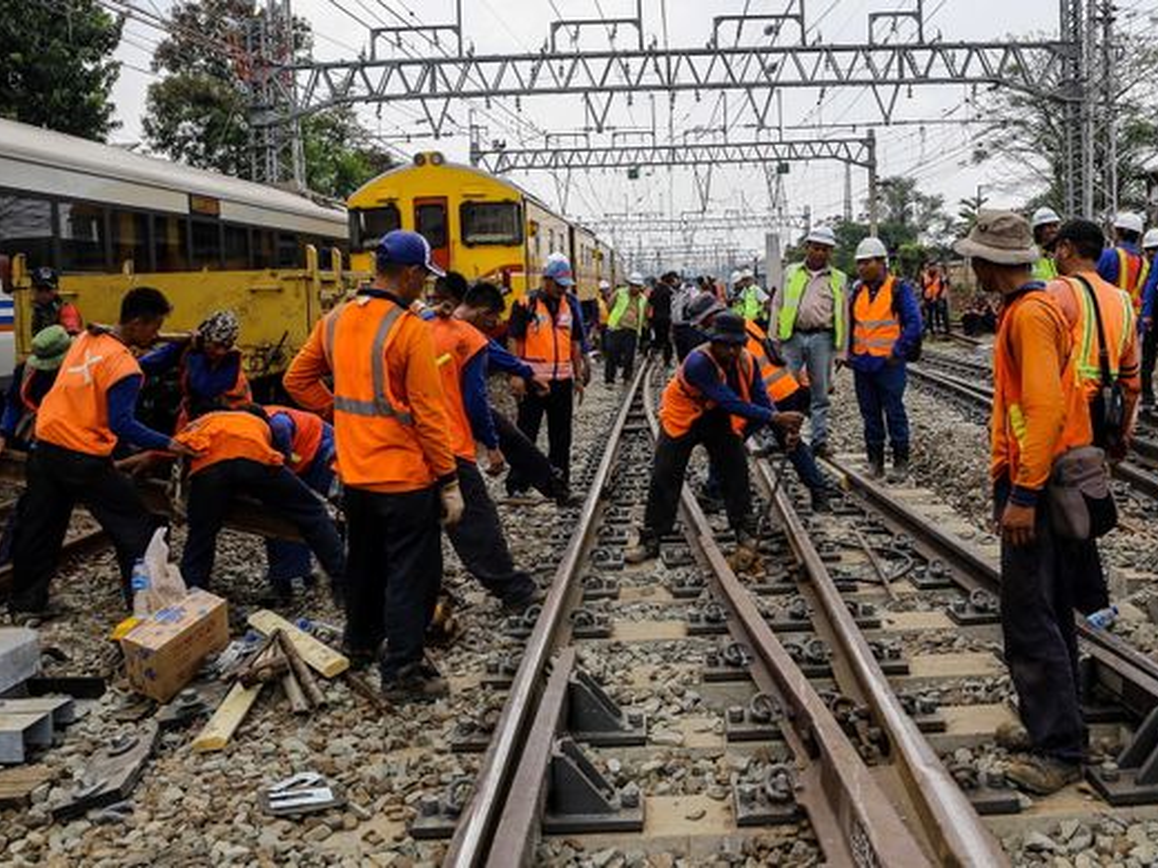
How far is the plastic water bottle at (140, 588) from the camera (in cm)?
541.0
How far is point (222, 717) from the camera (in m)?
4.385
